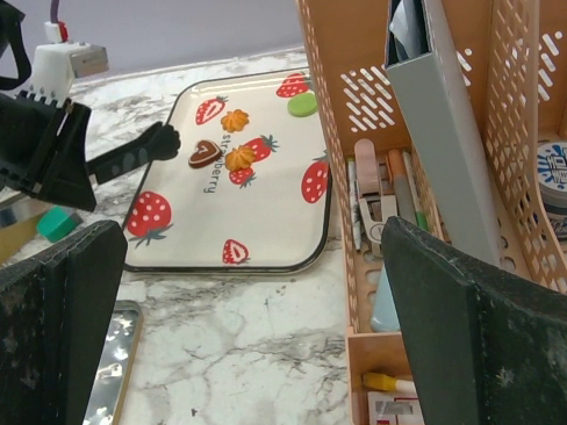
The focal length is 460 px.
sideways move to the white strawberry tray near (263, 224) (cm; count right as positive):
0.3
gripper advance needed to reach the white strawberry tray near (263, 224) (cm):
21.7
